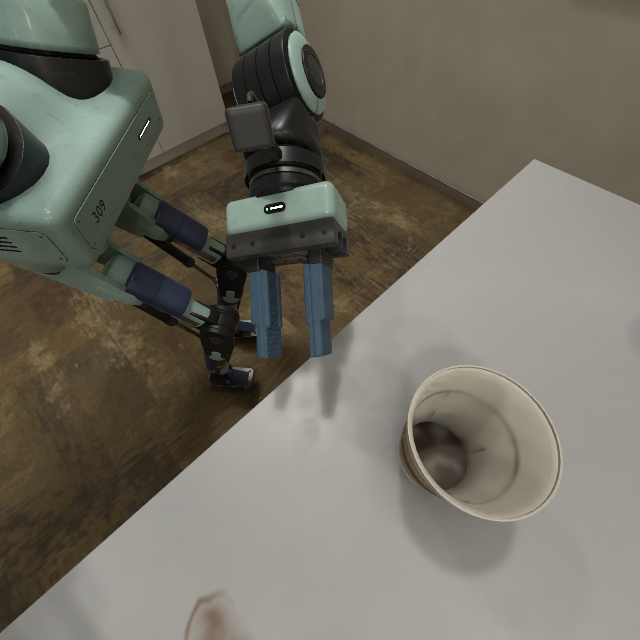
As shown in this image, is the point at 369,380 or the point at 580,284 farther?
the point at 580,284

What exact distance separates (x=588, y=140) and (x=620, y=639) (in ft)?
4.490

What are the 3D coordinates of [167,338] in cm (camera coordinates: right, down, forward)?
(-60.0, 7.3, 120.9)

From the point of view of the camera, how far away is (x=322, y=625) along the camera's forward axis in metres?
0.230

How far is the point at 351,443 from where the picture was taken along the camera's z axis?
0.961 ft

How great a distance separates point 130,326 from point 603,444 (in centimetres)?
140.8

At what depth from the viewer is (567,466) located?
0.277 m

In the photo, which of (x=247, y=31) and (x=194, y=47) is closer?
(x=247, y=31)

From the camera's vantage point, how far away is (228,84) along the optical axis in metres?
2.148

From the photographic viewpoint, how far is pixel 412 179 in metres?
1.635

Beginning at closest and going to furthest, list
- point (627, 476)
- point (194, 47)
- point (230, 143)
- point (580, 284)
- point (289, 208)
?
1. point (289, 208)
2. point (627, 476)
3. point (580, 284)
4. point (194, 47)
5. point (230, 143)

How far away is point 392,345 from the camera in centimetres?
34.2

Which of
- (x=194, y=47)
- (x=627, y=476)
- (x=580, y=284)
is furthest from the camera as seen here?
(x=194, y=47)

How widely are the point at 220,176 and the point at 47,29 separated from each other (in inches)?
53.42

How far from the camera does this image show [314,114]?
268 mm

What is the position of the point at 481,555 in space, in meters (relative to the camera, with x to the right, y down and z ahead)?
(0.130, 0.190, 0.248)

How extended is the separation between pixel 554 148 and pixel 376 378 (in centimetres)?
132.9

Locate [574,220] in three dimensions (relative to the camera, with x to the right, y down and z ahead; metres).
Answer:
(0.353, -0.138, 0.426)

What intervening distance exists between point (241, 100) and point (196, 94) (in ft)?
6.002

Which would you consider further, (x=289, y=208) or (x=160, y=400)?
(x=160, y=400)

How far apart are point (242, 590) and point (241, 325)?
38.61 inches

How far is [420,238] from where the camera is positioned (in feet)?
4.672

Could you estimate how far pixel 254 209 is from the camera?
24.9 cm
